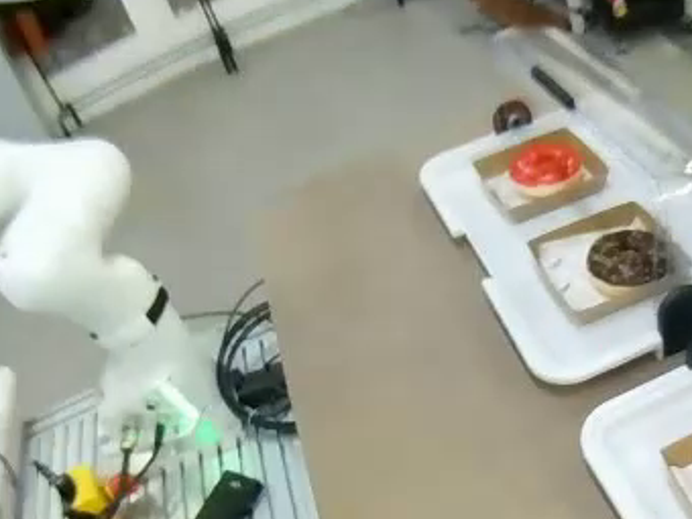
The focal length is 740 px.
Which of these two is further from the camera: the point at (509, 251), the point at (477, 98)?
The point at (477, 98)
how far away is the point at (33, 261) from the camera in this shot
0.795 m
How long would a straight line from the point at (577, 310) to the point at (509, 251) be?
0.130 m
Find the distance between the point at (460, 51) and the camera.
3.315 m
